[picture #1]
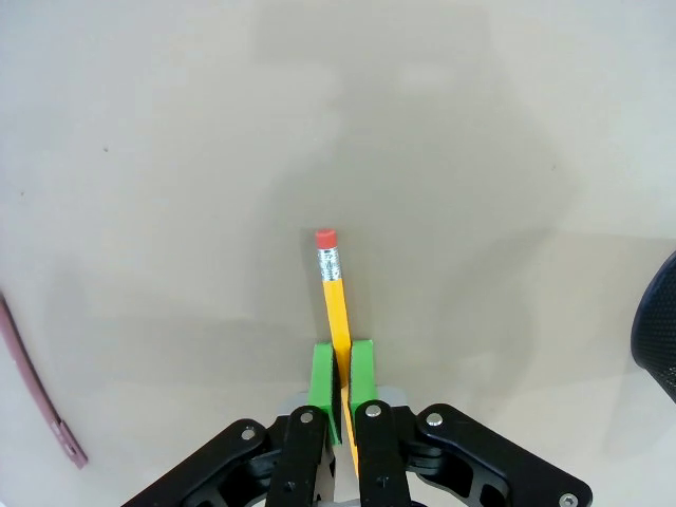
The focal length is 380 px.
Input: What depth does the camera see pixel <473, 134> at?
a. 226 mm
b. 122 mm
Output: b.
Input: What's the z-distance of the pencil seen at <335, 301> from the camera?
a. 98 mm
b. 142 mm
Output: b.
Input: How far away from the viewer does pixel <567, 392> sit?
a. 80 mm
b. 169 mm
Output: b.
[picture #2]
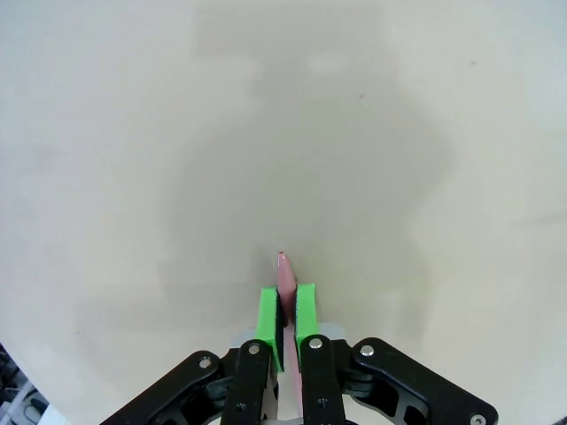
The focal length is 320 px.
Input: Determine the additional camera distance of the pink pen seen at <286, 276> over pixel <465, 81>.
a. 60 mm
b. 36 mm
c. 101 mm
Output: b.
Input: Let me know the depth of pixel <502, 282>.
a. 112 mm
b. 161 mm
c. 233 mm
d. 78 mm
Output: b.
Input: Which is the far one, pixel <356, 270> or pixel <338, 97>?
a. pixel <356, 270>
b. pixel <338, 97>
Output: a.
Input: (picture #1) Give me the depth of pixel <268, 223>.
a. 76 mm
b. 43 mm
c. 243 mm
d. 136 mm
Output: d.
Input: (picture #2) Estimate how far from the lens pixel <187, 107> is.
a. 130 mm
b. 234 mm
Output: a.
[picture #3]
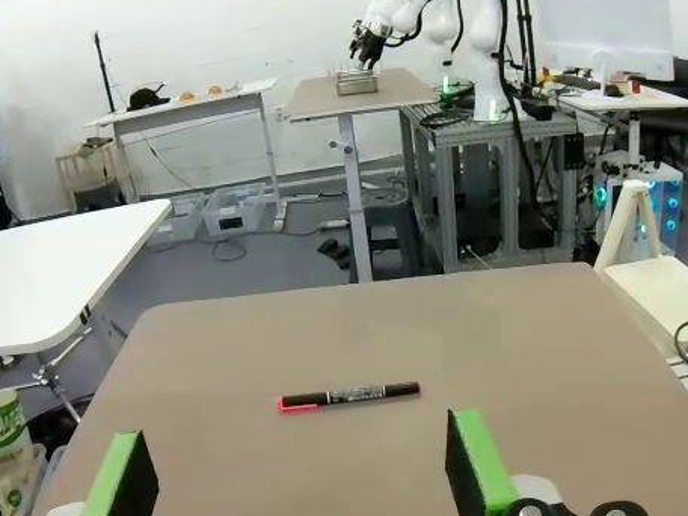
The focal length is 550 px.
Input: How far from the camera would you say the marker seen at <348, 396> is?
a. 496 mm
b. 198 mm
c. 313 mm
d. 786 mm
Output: a.
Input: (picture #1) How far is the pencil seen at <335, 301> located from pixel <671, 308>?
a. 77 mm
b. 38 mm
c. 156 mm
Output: c.
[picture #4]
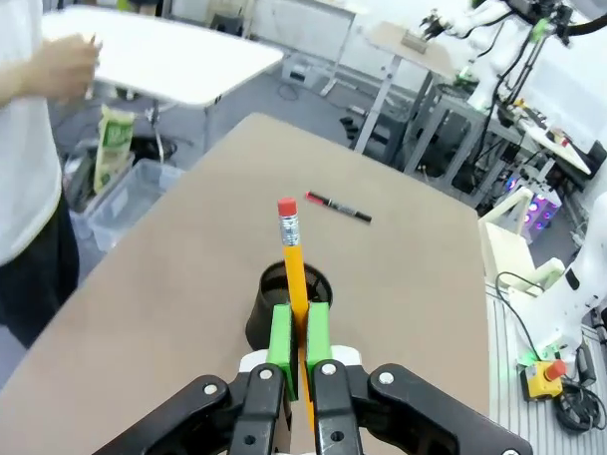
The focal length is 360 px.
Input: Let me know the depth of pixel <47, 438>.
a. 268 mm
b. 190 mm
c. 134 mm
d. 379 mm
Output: a.
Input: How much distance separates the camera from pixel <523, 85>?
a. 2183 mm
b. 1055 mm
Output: a.
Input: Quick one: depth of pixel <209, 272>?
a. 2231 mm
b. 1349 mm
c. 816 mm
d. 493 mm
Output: d.
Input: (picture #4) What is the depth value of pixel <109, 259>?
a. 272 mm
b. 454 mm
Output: b.
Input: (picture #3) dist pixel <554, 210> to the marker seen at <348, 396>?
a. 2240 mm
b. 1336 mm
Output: a.
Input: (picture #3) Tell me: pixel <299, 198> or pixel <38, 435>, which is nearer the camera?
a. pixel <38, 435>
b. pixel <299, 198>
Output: a.
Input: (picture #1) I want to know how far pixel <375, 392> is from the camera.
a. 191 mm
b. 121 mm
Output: b.
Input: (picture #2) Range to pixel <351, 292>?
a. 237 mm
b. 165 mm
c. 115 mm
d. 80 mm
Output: b.
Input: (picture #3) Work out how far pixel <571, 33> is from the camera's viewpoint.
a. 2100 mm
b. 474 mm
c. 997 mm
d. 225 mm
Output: a.
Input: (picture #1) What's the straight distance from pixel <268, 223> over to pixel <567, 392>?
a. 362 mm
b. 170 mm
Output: b.
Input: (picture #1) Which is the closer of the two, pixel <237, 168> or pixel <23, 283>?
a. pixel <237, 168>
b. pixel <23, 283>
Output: a.
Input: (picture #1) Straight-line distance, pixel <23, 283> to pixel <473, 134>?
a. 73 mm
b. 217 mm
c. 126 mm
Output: b.
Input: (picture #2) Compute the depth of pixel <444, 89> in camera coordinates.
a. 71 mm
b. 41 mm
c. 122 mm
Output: c.
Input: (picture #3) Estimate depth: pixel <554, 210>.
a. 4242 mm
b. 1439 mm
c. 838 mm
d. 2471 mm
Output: d.
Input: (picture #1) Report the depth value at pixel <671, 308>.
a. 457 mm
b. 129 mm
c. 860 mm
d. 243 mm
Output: b.
